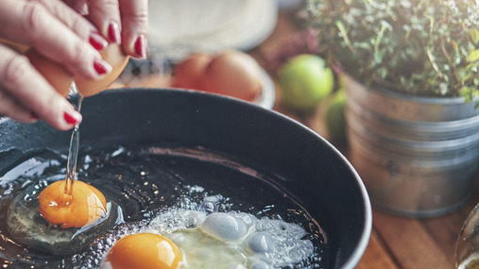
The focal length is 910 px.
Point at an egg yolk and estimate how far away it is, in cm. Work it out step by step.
Location: (144, 258)
Edges: (108, 259), (181, 257)
Apparent size = sqrt((181 - 108)^2 + (259 - 257)^2) = 73 px
Actual size: about 3.8 cm
Depth = focal length * actual size / apparent size = 910 * 3.8 / 73 = 47.4 cm
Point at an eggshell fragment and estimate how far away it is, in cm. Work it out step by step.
Location: (67, 77)
Edges: (34, 67), (123, 70)
Apparent size = sqrt((123 - 34)^2 + (70 - 67)^2) = 89 px
Actual size: about 4.3 cm
Depth = focal length * actual size / apparent size = 910 * 4.3 / 89 = 44.0 cm
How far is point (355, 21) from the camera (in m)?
0.62
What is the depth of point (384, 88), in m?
0.60
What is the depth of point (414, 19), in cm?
56.9
